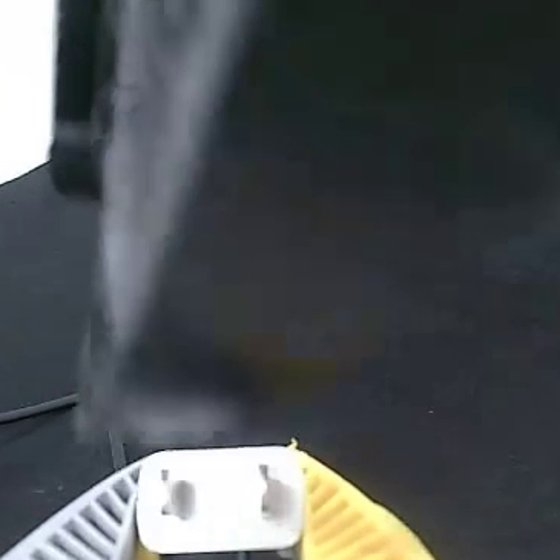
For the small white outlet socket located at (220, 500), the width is 15mm.
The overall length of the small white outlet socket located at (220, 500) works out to 26mm.
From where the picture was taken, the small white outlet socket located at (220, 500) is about 105mm away.
